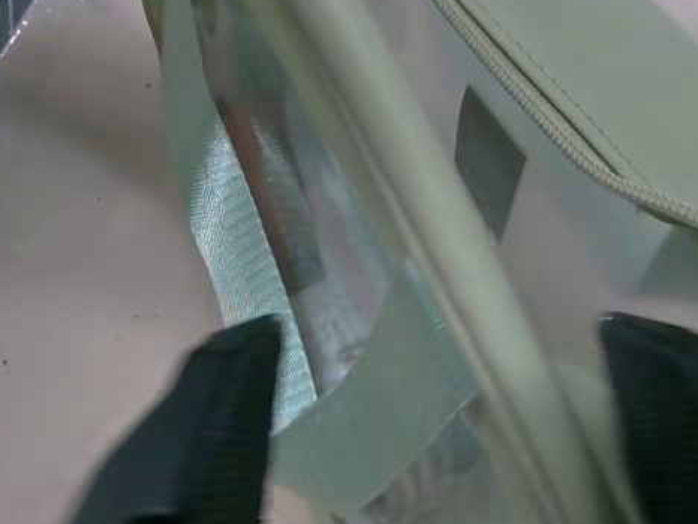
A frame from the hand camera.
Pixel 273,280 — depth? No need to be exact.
188 mm
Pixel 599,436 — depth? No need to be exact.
79 mm
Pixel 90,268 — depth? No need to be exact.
230 mm
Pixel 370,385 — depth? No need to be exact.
117 mm
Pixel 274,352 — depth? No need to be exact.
91 mm
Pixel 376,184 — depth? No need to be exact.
98 mm
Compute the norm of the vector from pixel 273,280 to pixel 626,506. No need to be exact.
130 mm
